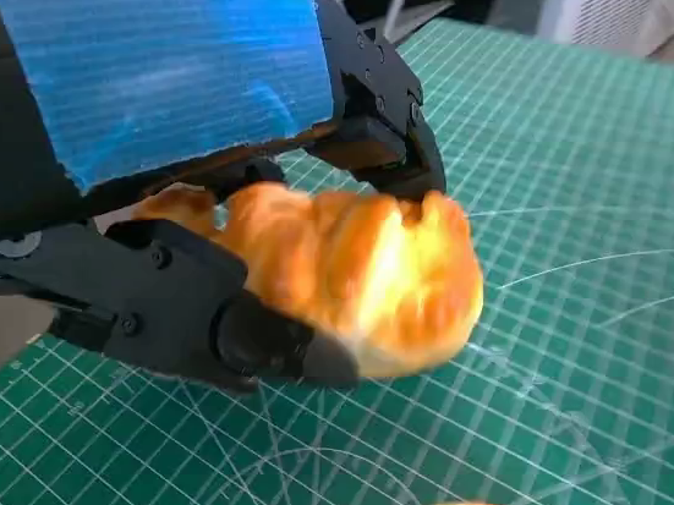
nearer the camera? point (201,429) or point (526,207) point (201,429)
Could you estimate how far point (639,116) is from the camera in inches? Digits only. 10.3
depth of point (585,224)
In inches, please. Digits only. 8.1
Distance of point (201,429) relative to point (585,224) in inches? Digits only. 6.9
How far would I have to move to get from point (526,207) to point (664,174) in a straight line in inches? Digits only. 3.1
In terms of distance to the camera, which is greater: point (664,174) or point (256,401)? point (664,174)
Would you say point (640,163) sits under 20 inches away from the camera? yes
